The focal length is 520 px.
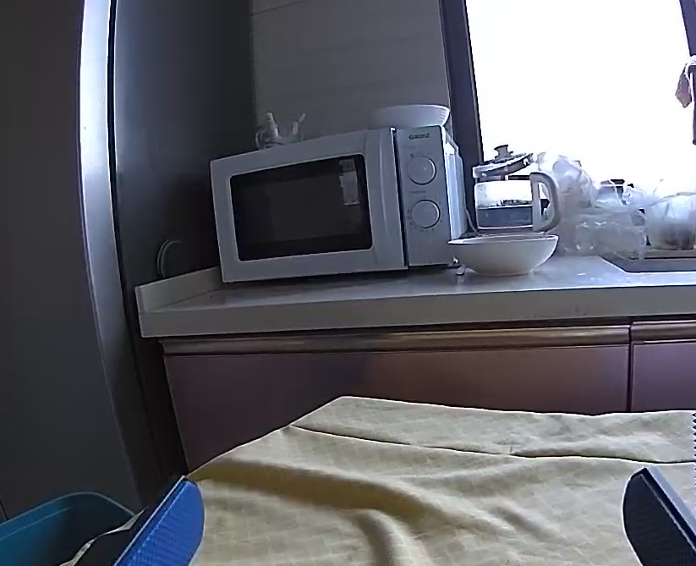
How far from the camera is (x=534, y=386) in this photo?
65.4 cm

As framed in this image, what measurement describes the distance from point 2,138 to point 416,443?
892 millimetres

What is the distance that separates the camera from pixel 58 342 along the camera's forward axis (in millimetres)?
788

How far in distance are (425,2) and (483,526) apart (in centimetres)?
124.8

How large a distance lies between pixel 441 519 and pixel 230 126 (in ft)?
3.598

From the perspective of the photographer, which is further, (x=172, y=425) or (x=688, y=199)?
(x=688, y=199)

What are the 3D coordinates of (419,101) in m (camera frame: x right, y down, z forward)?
(0.166, -0.449, 1.213)

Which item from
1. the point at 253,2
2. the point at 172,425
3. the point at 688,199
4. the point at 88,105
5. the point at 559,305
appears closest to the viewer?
the point at 559,305

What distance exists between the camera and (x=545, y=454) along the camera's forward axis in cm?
36.5

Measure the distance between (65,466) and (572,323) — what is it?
0.910 meters

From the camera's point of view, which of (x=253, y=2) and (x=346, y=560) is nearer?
(x=346, y=560)

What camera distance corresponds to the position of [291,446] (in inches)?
17.42

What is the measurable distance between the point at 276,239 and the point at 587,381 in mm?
607

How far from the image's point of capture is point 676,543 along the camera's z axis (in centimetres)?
7.0

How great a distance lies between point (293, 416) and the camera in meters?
0.772

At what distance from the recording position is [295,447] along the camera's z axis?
43.8cm

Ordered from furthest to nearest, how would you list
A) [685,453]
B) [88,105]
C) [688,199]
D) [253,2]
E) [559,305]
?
[253,2], [688,199], [88,105], [559,305], [685,453]

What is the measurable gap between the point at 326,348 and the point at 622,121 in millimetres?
997

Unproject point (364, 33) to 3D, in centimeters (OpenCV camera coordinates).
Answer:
(2.8, -64.2, 122.7)

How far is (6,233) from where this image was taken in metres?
0.803

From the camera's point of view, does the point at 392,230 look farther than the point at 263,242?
No

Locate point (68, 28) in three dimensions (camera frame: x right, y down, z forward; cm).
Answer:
(-48.2, -43.7, 71.2)

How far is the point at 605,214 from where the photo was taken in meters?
1.061
